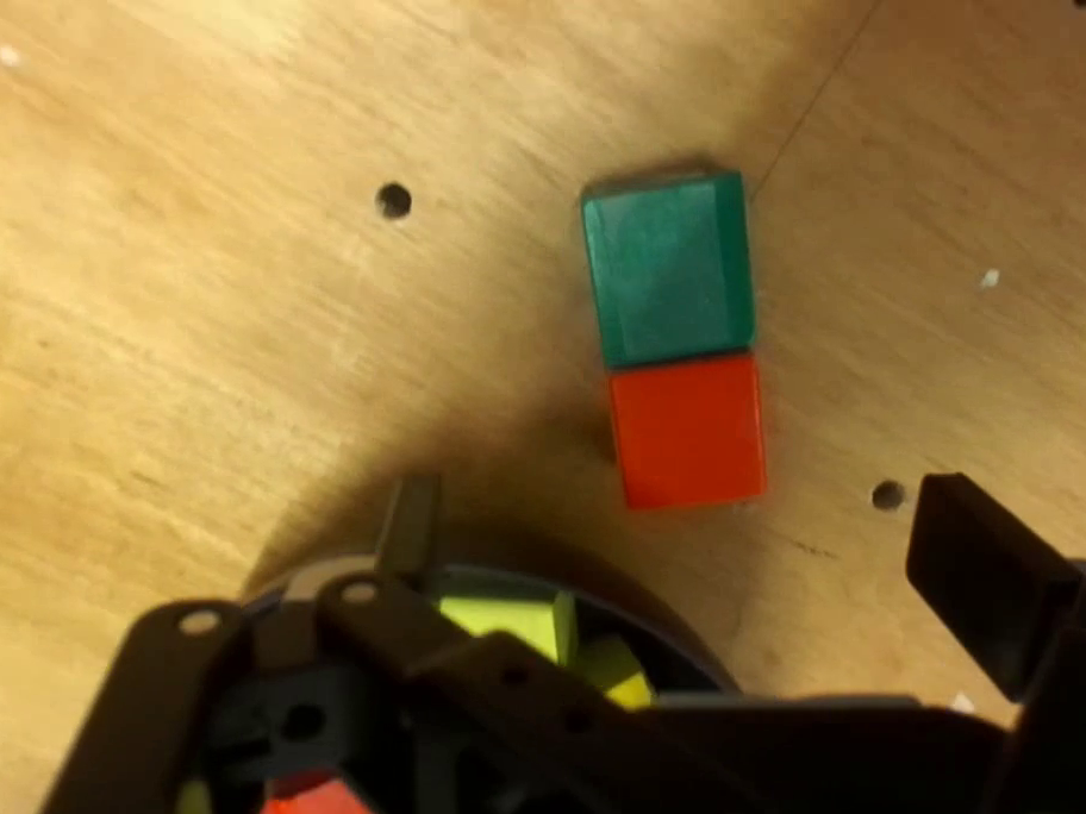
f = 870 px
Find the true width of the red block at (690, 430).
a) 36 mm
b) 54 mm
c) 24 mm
a
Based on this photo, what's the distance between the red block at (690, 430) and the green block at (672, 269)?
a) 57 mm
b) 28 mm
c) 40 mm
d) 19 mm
c
